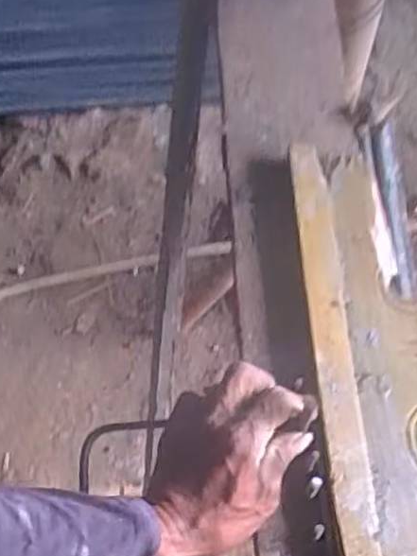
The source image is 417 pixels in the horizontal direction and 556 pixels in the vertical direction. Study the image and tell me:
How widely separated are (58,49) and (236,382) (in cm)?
170.7

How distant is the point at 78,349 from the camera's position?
57.54 inches

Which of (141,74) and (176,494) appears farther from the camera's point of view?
(141,74)

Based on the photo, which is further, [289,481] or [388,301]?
[388,301]

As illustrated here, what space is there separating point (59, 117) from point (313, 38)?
134.9 cm

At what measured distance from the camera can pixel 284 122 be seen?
2.133 feet

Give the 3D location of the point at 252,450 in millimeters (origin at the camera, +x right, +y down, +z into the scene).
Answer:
(29, 114, 454)

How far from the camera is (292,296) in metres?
0.557

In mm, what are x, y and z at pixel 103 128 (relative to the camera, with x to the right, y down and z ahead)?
(-259, -365, 1808)

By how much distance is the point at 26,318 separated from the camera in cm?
152.5

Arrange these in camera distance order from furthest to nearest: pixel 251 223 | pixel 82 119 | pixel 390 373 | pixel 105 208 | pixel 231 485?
1. pixel 82 119
2. pixel 105 208
3. pixel 251 223
4. pixel 390 373
5. pixel 231 485

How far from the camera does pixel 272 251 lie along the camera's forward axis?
0.579m

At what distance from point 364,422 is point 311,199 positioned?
0.192m

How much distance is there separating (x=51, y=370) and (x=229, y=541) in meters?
1.070

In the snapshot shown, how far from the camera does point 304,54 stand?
0.697m

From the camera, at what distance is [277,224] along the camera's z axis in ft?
1.917

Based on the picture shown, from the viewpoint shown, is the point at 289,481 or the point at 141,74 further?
the point at 141,74

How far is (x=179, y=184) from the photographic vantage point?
2.458 feet

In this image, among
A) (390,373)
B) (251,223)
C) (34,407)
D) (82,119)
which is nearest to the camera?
(390,373)

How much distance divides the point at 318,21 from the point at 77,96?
4.550 ft

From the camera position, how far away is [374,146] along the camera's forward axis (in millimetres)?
644

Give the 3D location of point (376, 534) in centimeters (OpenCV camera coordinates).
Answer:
(11.3, 17.2, 45.5)

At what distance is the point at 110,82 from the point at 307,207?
4.846 ft
